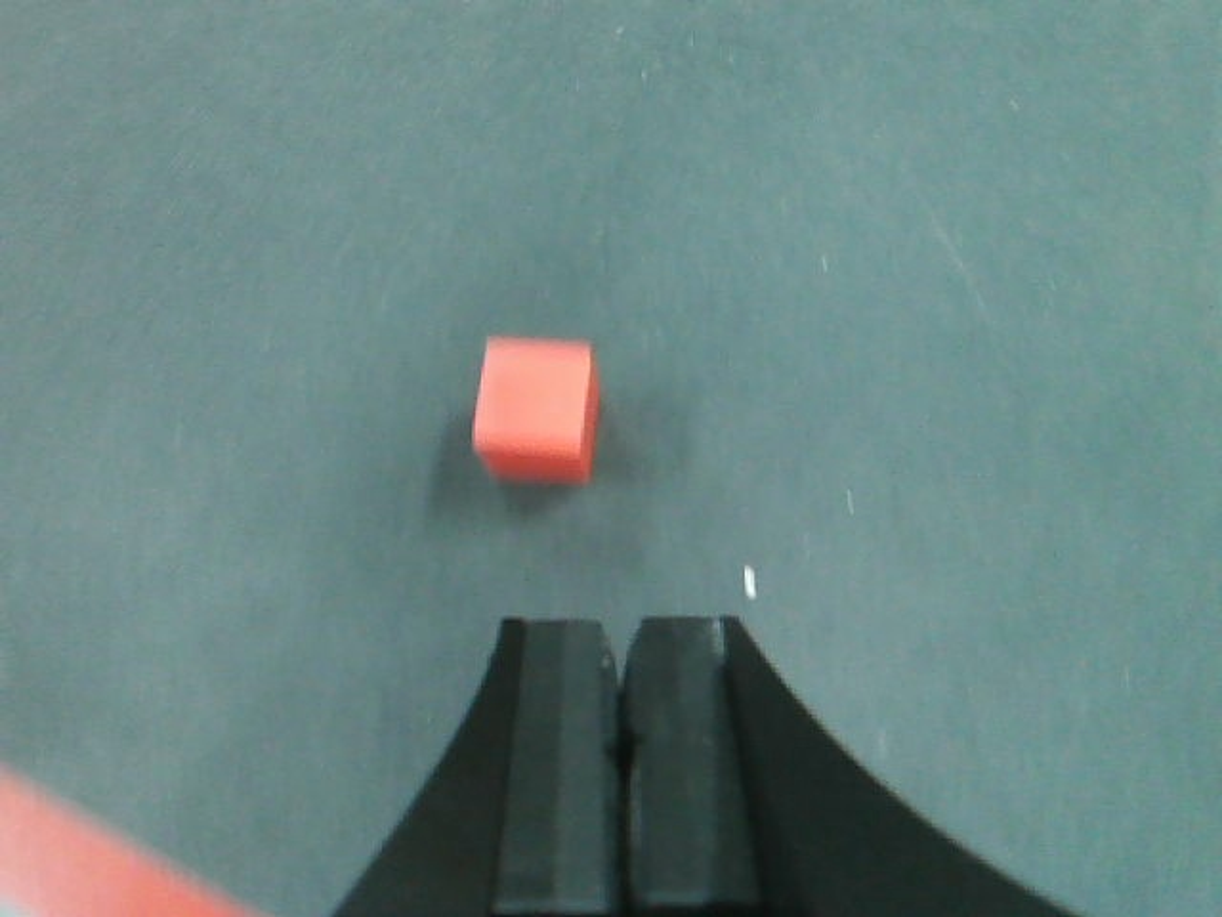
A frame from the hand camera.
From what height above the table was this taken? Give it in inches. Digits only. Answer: 12.3
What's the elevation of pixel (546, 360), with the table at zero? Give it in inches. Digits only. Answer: 1.3
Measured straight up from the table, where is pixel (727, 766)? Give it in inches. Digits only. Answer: 8.5
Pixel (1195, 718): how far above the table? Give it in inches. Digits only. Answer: 0.0
